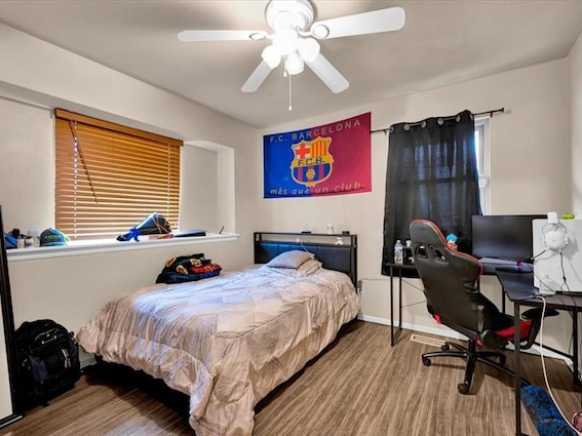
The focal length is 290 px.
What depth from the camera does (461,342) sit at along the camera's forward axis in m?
2.83

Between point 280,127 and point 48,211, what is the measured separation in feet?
9.15

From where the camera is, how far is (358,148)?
3390 millimetres

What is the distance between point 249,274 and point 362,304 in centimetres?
141

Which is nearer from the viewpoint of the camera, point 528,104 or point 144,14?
point 144,14

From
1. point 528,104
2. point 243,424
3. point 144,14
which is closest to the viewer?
point 243,424

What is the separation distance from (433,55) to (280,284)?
2.31 m

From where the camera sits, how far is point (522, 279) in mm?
1966

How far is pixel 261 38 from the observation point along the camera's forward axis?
1.61m

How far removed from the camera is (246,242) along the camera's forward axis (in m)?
3.99

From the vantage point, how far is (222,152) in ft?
12.7

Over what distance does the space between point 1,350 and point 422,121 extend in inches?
152

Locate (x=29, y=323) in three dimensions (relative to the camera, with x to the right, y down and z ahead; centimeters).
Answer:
(-186, 75, 199)

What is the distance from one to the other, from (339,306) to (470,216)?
1.51m

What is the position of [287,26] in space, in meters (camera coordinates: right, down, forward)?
(-0.02, -1.10, 1.64)

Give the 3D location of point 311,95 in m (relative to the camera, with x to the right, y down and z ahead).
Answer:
(0.21, -1.30, 3.05)

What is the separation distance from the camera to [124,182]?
2895 millimetres

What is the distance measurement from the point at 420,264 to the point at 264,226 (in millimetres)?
2396

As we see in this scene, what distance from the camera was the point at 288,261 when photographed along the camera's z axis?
3.28 metres

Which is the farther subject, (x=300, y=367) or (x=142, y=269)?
(x=142, y=269)

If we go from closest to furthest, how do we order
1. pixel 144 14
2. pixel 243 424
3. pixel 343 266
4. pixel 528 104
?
pixel 243 424 → pixel 144 14 → pixel 528 104 → pixel 343 266

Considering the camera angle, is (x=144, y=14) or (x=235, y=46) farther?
(x=235, y=46)

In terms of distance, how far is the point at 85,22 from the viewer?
1.87m
